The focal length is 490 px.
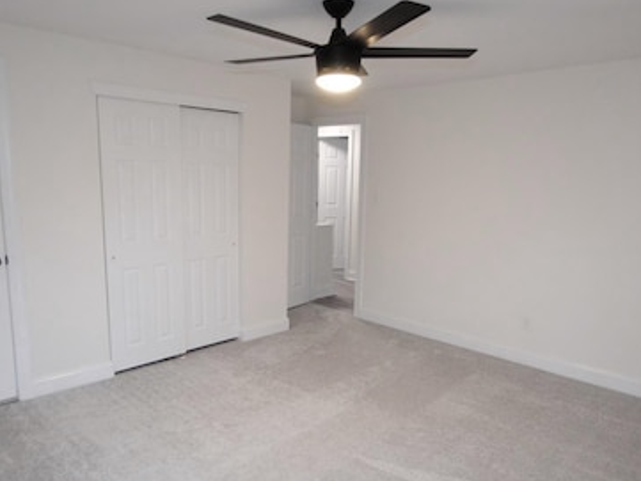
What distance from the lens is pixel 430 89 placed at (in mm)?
4567

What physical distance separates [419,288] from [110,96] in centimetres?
319

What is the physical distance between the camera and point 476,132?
4.29m

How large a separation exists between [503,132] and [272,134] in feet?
6.77

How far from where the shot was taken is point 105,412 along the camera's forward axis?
3.20 meters

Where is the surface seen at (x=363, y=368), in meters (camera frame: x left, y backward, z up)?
(-0.36, -3.95, -1.06)

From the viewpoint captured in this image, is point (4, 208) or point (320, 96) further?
point (320, 96)

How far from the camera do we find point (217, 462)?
264cm

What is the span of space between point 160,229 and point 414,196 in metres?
2.40

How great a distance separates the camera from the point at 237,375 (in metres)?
3.79

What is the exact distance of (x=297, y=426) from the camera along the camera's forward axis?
3.02 metres

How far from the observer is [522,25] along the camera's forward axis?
8.95ft

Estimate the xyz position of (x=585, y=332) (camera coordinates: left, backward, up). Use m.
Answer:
(-2.12, -3.77, -0.74)

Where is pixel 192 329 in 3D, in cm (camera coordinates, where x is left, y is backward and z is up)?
(111, -426, -78)

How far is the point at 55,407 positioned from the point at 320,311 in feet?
9.66

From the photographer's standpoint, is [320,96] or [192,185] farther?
[320,96]

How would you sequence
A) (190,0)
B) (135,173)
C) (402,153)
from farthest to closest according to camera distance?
(402,153) > (135,173) > (190,0)

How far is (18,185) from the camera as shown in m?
3.22

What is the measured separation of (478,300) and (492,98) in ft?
5.88

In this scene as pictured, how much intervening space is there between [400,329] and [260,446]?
8.29ft

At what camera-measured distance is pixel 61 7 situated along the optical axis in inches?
108

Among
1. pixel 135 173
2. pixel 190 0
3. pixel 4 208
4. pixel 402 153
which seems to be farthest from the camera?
pixel 402 153

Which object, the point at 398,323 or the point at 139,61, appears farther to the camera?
the point at 398,323
